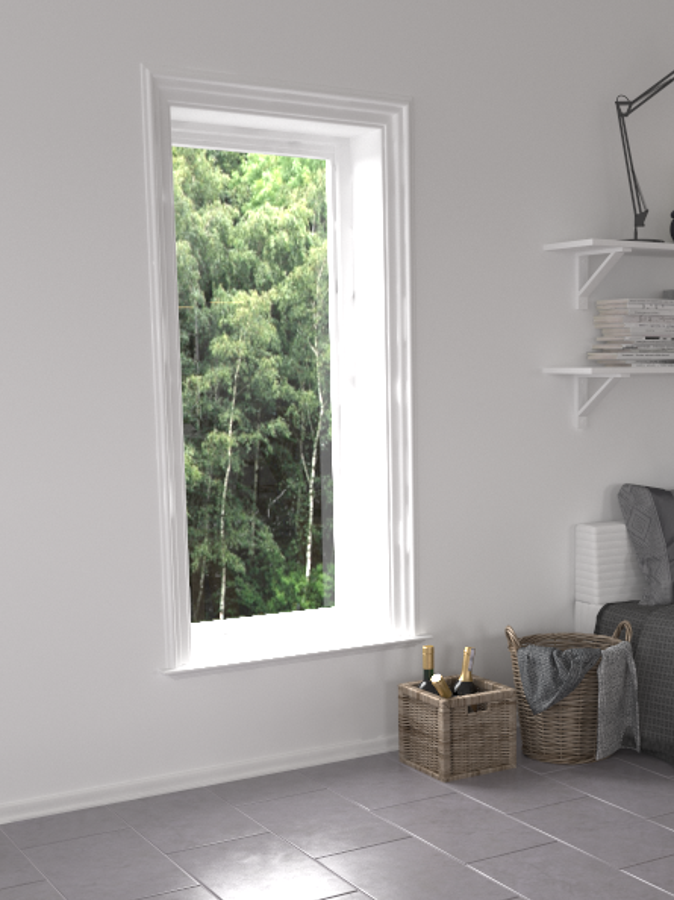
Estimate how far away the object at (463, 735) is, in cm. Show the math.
Edge pixels: (443, 677), (458, 771)
Real span: about 29.9 cm
Span in the image = sqrt((458 - 443)^2 + (771 - 677)^2) = 95 px
Focal length: about 1340 px
Distance = focal length * real span / span in the image = 1340 * 29.9 / 95 = 421.7 cm
